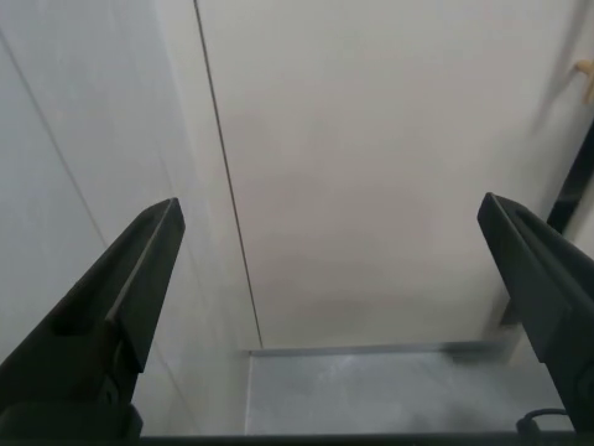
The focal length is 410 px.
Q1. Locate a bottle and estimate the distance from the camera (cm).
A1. bottle not found

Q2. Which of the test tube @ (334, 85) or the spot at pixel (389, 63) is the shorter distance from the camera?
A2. not in frame

Q3. Estimate the camera's range to the spot at pixel (219, 182). (in cm)
A3. around 49.9 cm

Q4. is there a white cabinet panel here
Yes or no?
A4. yes

